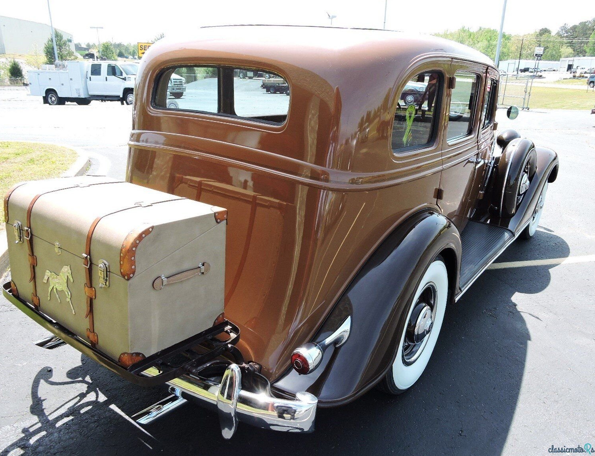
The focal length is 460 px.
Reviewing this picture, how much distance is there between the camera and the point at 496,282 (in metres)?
4.12

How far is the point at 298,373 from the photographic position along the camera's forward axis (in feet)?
6.54

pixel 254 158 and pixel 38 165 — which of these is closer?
pixel 254 158

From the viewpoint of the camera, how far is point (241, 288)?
7.45 feet

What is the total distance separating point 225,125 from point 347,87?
68cm

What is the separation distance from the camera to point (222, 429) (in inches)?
73.4

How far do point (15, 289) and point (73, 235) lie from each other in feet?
2.57

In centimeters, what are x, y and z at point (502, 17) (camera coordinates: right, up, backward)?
(1020, 1050, -2273)

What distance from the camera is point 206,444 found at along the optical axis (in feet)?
7.42

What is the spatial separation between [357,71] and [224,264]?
108 cm

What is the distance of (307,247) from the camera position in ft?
6.91

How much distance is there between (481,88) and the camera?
11.8 ft

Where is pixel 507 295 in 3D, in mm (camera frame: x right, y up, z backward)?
(1790, -574, -3883)

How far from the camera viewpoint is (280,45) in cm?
223

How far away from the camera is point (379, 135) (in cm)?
226

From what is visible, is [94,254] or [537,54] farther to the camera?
[537,54]

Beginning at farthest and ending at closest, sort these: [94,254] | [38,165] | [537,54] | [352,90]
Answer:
1. [537,54]
2. [38,165]
3. [352,90]
4. [94,254]

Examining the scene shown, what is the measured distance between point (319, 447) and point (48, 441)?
52.4 inches

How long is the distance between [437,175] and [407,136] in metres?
0.42

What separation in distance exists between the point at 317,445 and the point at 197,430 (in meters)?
0.62

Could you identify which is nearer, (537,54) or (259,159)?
(259,159)

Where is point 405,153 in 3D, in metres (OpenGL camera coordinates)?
(0.60, 0.42, -2.55)

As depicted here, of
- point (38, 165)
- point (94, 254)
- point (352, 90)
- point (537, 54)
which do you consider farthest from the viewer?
point (537, 54)
